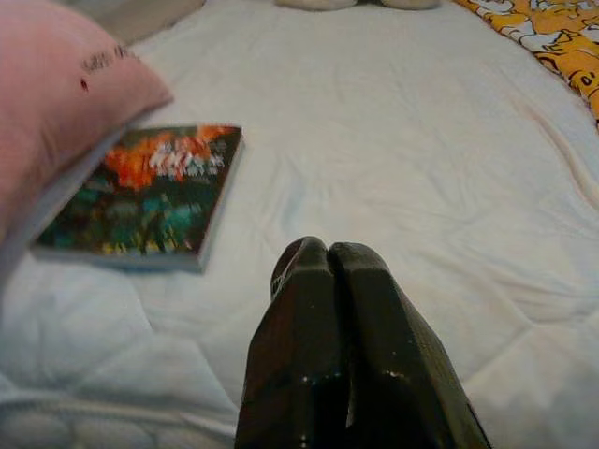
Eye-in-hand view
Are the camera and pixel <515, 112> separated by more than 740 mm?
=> no
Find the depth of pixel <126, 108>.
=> 471 mm
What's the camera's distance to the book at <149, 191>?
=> 373 mm
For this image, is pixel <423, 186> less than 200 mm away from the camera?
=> no
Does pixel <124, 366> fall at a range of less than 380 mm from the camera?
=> yes
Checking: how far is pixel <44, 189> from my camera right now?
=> 391 mm
